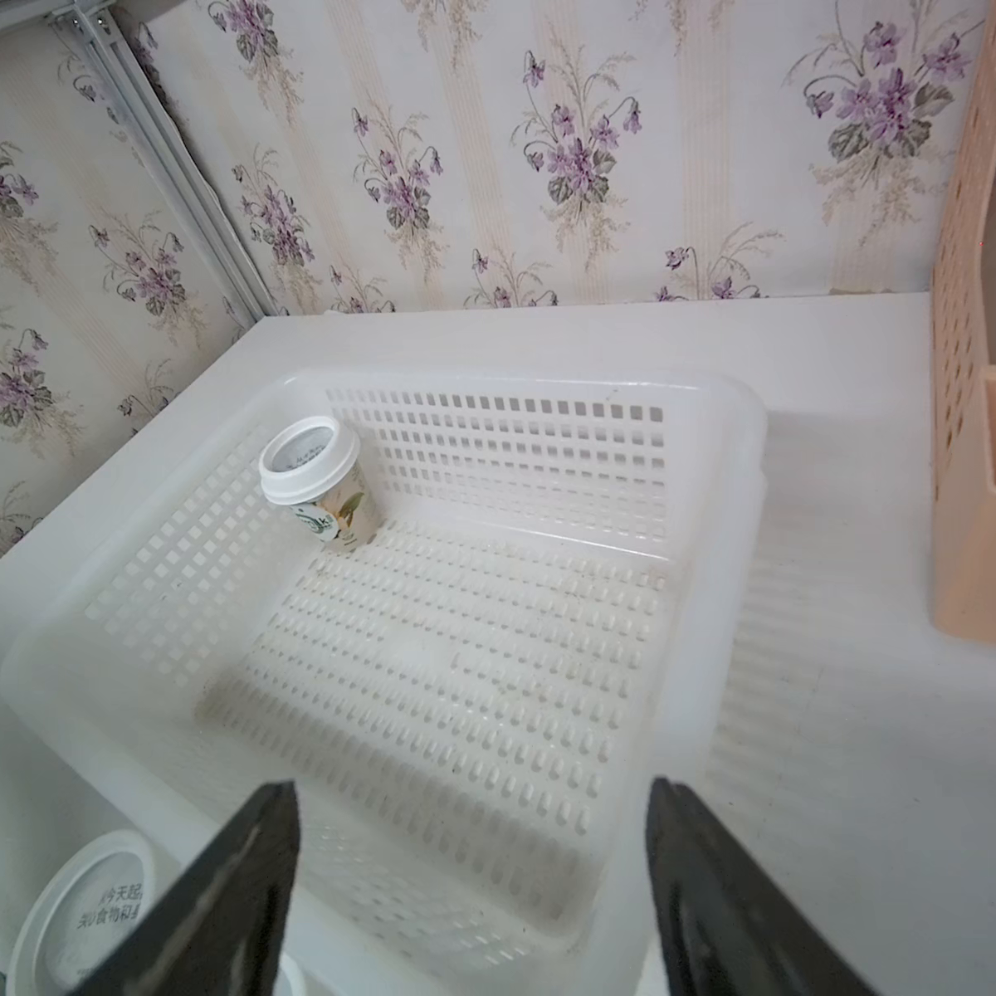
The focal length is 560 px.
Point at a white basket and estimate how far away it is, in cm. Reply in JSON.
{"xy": [470, 676], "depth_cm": 32.5}
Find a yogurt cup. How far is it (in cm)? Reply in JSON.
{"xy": [310, 471], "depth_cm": 37.6}
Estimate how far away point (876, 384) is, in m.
0.381
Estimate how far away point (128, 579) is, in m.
0.346
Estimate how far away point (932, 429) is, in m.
0.339
